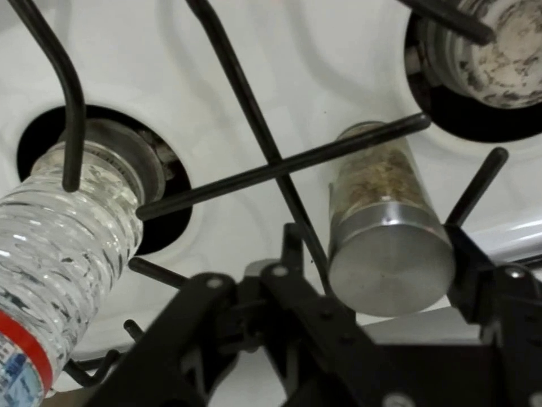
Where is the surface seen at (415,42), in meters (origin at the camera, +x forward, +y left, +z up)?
(0.193, -0.068, 0.076)

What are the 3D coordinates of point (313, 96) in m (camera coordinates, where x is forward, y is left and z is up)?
(0.204, -0.021, 0.053)

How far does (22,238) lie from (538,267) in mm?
248

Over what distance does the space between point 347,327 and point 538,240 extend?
0.625 feet

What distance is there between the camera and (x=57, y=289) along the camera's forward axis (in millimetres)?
161

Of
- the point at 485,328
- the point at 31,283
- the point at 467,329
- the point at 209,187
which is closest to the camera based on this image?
the point at 485,328

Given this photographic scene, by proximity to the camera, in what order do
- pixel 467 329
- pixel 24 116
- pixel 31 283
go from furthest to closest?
pixel 467 329, pixel 24 116, pixel 31 283

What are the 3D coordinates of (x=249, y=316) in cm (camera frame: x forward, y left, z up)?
(11.6, 0.6, -3.2)

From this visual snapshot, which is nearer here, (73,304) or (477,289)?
(477,289)

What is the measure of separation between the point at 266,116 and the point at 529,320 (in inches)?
6.01

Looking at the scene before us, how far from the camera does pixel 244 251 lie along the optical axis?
261mm

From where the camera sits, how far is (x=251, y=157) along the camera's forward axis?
226 mm

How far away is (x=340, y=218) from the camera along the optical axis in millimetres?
150

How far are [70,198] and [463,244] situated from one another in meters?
0.163

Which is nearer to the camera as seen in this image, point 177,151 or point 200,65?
point 200,65

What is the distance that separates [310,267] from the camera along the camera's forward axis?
0.856 feet

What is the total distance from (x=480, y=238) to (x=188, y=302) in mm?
188

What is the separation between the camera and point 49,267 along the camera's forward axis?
0.163 metres

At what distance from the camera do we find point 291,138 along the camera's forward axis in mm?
217

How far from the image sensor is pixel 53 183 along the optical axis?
19.5 centimetres

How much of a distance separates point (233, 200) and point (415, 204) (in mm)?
123

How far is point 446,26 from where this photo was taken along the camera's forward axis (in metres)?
0.136
